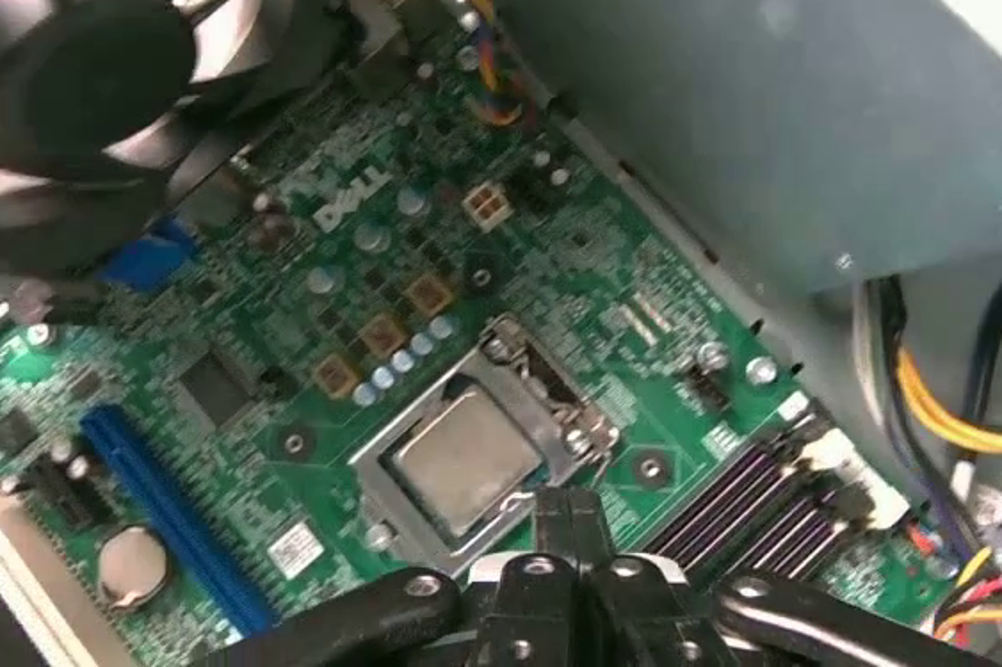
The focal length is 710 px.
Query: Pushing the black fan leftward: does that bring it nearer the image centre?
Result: no
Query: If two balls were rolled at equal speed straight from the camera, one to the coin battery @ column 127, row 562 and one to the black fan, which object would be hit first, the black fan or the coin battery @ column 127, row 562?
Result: the black fan
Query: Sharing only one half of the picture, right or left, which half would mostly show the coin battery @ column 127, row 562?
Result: left
